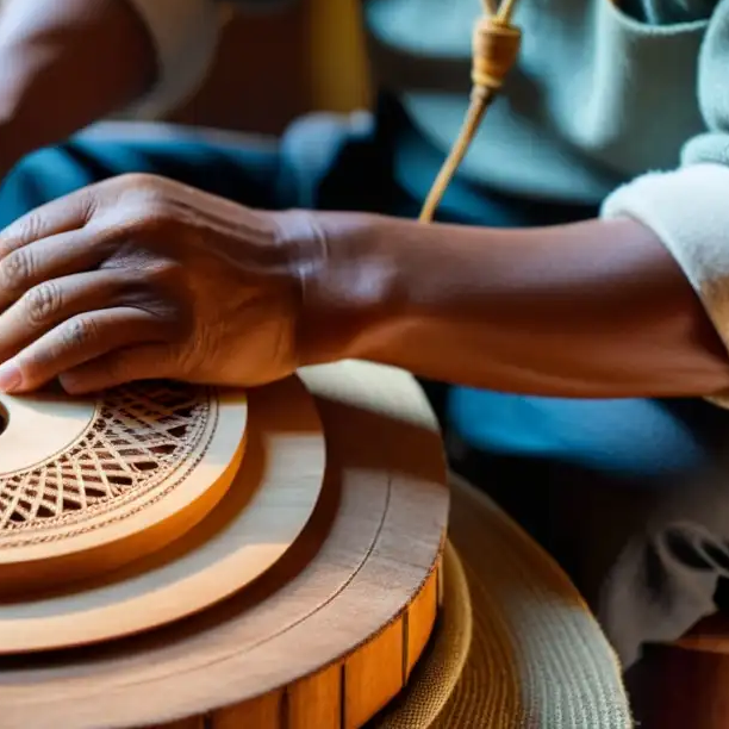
[request] How far into the scene is the wooden bead on cord at [494, 53], counting from the camera?
[1] 22.3 inches
[2] 42.2 inches
[3] 6.2 inches
[4] 11.8 inches
[reply] 2
[request] How far into the scene is the spot at [142, 93], counting from the camera?
[1] 35.6 inches
[2] 50.3 inches
[reply] 2
[request] How far into the scene is the spot at [142, 423], counting from the camera?
[1] 19.3 inches
[2] 5.4 inches
[3] 36.5 inches
[4] 10.2 inches
[reply] 3
[request] How far into the scene is the spot at [594, 311], counting from the camera?
[1] 20.0 inches
[2] 37.6 inches
[reply] 2
[request] How far into the scene is the spot at [154, 7], counting from the camera?
[1] 18.8 inches
[2] 77.1 inches
[3] 48.2 inches
[4] 30.1 inches
[reply] 3
